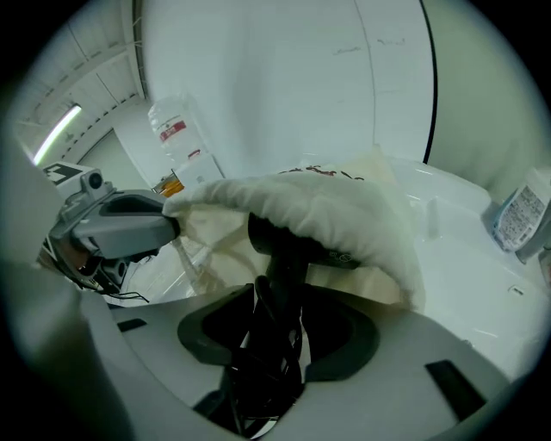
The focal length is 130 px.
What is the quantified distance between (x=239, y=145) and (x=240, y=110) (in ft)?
0.538

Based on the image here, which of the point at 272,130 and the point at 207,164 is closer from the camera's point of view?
the point at 272,130

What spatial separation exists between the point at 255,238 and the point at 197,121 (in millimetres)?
994

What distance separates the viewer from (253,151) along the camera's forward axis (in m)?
0.479

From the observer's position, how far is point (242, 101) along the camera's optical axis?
1.078ft

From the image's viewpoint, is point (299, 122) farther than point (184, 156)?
No

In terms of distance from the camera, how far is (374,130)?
6.68 inches

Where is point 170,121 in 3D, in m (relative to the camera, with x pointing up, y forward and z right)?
(0.651, 0.583, -0.691)

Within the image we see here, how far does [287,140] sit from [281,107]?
0.092 metres

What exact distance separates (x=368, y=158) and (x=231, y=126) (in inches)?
20.99

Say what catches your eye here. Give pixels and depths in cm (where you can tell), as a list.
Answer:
- hair dryer [277,241]: 11.6 cm
- handle [281,281]

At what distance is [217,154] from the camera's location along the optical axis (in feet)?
2.569

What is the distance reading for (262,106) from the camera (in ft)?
0.988

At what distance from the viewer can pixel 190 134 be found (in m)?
0.716

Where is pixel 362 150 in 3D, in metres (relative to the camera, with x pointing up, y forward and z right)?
(0.138, 0.211, 0.170)

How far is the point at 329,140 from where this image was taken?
0.823ft

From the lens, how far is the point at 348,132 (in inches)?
8.20

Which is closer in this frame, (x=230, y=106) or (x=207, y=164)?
(x=230, y=106)
